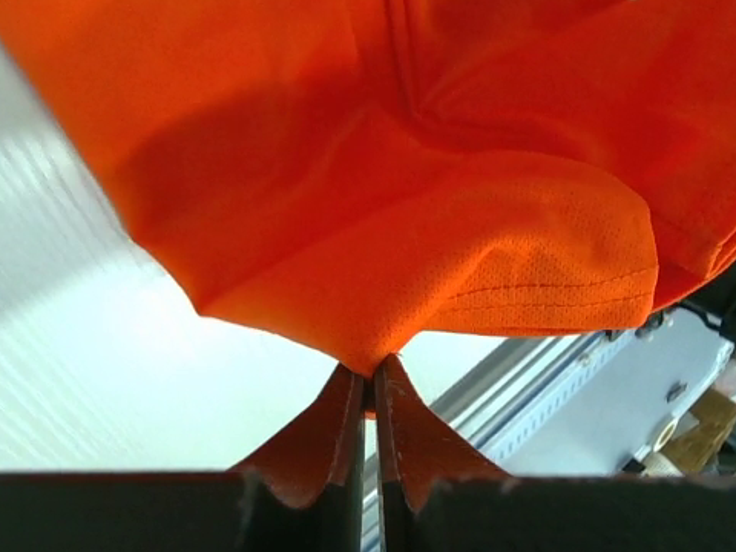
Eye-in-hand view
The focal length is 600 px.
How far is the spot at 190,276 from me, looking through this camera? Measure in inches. around 8 inches
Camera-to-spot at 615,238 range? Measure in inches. around 6 inches
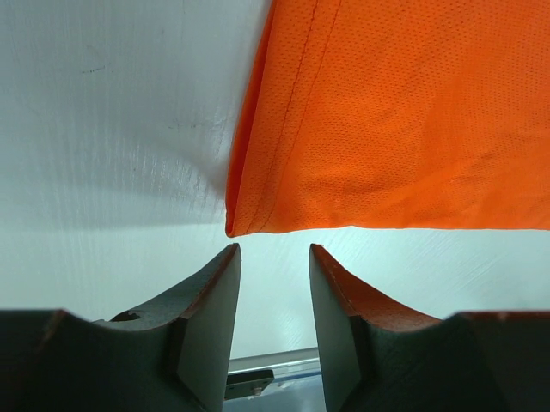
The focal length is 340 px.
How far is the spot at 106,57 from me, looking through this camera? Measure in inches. around 4 inches
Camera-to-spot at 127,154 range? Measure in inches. around 5 inches
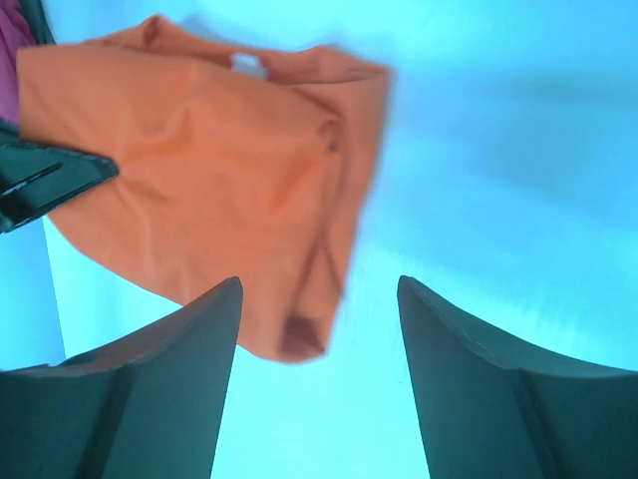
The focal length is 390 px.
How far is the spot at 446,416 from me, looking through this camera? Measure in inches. around 4 inches
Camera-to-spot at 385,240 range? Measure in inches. around 10 inches
